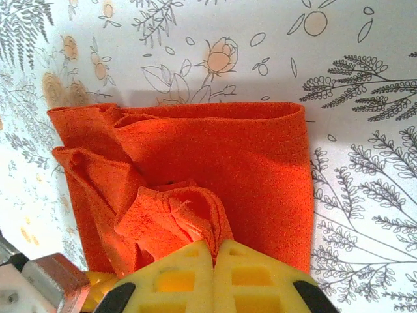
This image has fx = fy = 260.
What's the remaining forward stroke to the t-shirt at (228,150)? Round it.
approx. 5 centimeters
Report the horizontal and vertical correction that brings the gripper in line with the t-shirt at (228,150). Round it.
right 1 centimeter, up 2 centimeters
